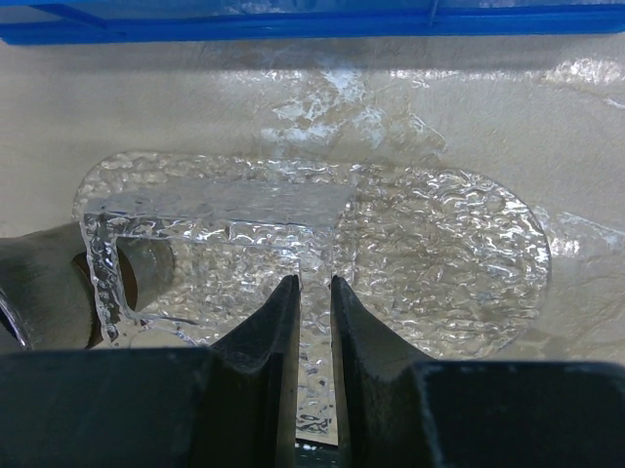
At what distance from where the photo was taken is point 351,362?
0.070 m

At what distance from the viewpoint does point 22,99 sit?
24.1 centimetres

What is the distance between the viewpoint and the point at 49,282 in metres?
0.159

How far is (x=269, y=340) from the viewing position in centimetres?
8.5

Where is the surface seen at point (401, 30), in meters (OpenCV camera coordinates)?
(0.038, -0.098, 0.178)

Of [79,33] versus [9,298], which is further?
[79,33]

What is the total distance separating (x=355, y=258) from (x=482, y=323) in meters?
0.081

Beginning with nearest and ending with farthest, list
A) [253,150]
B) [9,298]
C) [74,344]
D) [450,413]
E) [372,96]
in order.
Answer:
1. [450,413]
2. [9,298]
3. [74,344]
4. [372,96]
5. [253,150]

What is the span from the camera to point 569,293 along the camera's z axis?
20.4 cm

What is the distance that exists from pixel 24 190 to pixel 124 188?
0.264 ft

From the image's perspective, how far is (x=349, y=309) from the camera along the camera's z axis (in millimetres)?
106

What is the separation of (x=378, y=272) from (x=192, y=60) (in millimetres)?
158

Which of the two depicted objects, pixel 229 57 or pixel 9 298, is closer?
pixel 9 298

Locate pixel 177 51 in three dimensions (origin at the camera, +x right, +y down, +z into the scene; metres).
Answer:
(-0.080, -0.105, 0.212)

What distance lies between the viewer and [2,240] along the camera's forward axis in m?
0.165

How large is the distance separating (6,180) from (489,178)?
1.018 ft

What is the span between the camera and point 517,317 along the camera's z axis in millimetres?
212
